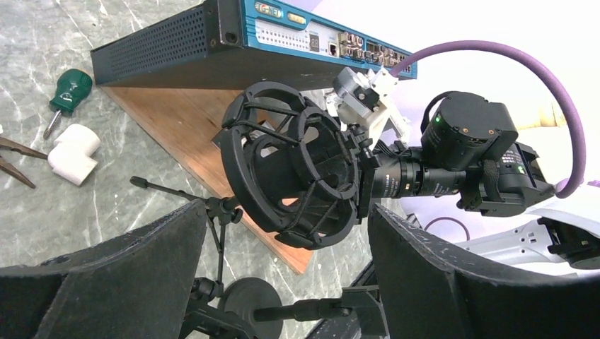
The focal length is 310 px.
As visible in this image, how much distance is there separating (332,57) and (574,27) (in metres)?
0.638

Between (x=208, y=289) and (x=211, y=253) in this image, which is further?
(x=211, y=253)

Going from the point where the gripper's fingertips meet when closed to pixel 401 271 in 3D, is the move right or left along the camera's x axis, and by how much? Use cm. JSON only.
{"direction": "right", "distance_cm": 4.0}

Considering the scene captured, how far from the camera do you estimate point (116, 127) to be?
0.420 m

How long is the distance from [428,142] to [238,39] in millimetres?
194

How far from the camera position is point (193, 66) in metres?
0.297

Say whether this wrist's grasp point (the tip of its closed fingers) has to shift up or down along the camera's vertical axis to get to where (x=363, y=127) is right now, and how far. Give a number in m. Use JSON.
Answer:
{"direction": "up", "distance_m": 0.055}

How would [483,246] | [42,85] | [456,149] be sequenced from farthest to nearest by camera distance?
[483,246] > [42,85] > [456,149]

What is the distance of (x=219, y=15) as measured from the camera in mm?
216

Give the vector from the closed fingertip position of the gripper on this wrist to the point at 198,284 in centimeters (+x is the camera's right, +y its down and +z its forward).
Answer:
(-7.1, 6.9, 8.3)

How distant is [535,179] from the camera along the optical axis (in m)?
0.317

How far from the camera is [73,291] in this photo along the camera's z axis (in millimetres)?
61

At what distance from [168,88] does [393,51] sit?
362mm

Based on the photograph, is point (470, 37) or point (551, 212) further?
point (470, 37)

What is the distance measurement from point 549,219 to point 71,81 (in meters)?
0.699

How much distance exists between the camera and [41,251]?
317 millimetres

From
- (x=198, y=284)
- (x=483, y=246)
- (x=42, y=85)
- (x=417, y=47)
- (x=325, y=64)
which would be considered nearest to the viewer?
(x=198, y=284)

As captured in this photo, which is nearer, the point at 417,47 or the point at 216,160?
the point at 216,160

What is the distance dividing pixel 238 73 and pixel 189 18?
110 millimetres

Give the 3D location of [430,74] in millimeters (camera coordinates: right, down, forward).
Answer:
(351, -260, 812)

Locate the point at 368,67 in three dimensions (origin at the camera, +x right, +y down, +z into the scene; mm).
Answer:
(90, -136, 399)

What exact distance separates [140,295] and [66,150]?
33.8 cm

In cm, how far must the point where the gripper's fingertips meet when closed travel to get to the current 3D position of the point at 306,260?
43.0

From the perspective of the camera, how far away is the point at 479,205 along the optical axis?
0.309 metres

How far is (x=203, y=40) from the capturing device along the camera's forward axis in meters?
0.256

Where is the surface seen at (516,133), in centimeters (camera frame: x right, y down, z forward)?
(19.1, -3.3, 26.6)

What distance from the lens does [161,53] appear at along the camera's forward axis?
0.297 m
